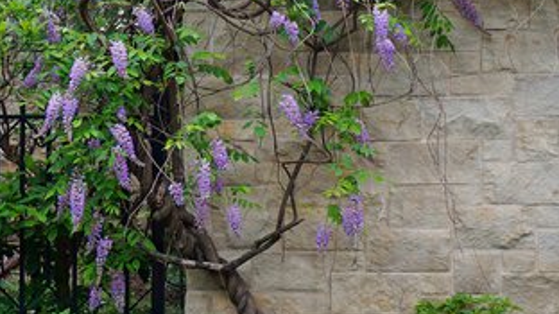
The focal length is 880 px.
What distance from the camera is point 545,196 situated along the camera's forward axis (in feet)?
13.3

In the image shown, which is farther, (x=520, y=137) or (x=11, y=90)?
(x=11, y=90)

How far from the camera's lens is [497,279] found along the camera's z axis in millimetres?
4065

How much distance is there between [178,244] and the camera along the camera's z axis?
13.1ft

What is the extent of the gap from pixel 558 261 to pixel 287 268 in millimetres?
1198

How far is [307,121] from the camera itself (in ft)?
12.1

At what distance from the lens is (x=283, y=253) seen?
157 inches

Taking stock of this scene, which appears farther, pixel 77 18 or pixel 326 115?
pixel 77 18

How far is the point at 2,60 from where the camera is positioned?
5061 millimetres

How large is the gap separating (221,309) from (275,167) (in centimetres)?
68

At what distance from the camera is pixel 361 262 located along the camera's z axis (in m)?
4.00

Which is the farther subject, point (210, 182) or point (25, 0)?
point (25, 0)

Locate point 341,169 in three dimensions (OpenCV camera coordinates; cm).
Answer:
(25, 5, 373)

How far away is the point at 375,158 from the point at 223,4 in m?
0.96

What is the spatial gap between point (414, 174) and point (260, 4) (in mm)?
1024

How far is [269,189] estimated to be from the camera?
3.95m

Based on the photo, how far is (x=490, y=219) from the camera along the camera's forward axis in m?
4.03

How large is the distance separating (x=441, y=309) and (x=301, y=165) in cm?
87

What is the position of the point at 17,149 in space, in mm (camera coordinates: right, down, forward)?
(-1774, -44, 5811)

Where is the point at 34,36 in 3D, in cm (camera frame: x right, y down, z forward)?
(-137, -67, 479)

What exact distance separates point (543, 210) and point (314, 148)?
1058mm
